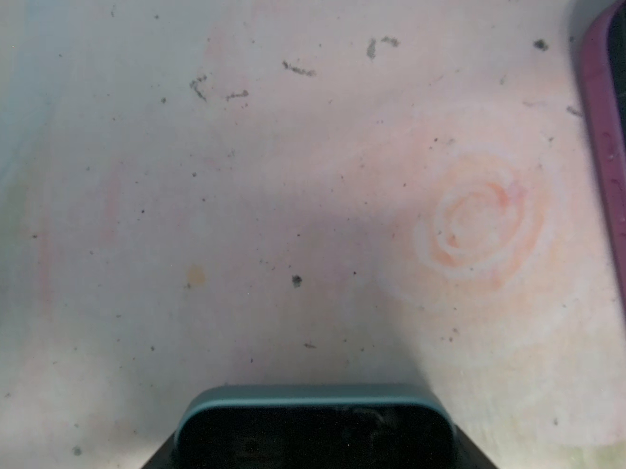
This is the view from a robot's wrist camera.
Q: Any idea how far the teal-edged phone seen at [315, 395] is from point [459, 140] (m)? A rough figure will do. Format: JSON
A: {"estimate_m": 0.08}
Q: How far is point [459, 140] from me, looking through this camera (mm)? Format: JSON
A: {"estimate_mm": 95}
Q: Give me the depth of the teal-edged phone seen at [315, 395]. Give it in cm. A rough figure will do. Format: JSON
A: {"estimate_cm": 9}
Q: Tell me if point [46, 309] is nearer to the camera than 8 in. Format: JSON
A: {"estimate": true}
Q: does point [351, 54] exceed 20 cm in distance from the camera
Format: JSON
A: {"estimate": false}
